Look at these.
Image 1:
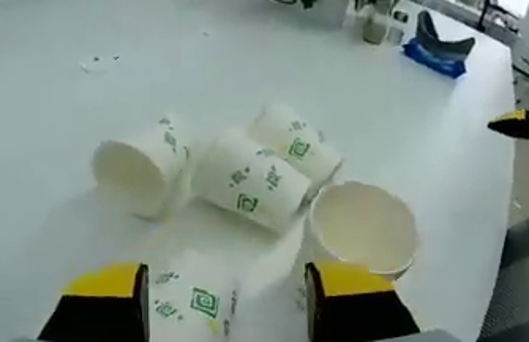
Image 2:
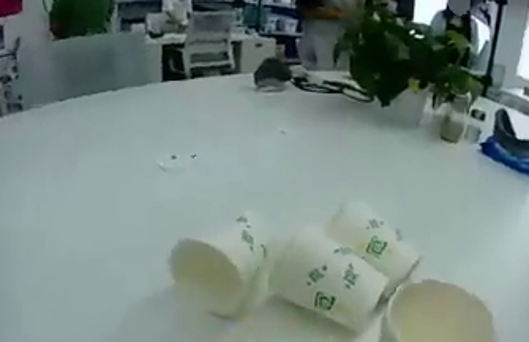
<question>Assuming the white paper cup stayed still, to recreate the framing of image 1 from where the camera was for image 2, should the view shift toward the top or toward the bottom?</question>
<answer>toward the bottom</answer>
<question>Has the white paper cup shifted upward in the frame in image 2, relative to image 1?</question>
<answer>no</answer>
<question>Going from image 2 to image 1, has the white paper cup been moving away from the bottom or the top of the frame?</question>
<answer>the bottom</answer>
